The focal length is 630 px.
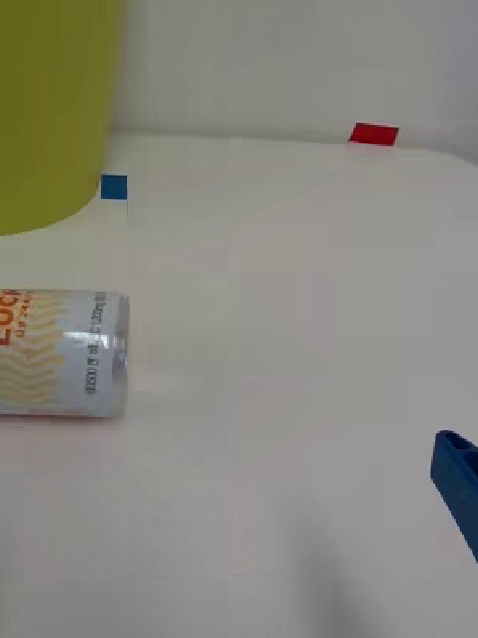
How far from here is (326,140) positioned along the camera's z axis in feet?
1.869

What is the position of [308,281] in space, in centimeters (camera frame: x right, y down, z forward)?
(4.2, -2.4, 38.9)

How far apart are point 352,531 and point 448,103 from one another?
0.443 meters

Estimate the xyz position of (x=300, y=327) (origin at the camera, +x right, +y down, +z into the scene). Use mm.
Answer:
(34, 4, 352)

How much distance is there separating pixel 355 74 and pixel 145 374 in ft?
1.185

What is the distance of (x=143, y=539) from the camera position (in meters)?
0.238

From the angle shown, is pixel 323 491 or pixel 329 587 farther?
pixel 323 491

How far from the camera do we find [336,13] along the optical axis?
49.6cm

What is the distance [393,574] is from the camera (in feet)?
0.802

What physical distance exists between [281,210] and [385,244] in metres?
0.077

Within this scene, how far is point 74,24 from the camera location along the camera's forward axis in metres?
0.321

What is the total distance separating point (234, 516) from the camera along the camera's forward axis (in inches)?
9.93

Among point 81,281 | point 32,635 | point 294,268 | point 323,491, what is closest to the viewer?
point 32,635

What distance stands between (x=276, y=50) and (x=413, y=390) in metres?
0.318

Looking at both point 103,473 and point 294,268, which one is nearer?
point 103,473

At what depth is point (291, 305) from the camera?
368mm

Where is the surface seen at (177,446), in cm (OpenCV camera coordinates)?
(-2.7, 5.4, 27.4)

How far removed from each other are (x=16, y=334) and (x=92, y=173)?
0.666 feet

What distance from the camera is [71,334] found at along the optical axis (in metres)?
0.244

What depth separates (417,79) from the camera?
54.7 cm

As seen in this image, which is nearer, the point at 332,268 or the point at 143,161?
the point at 332,268

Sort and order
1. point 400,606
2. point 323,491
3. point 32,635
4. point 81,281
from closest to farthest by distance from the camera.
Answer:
1. point 32,635
2. point 400,606
3. point 323,491
4. point 81,281

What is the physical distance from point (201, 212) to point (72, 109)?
118 millimetres
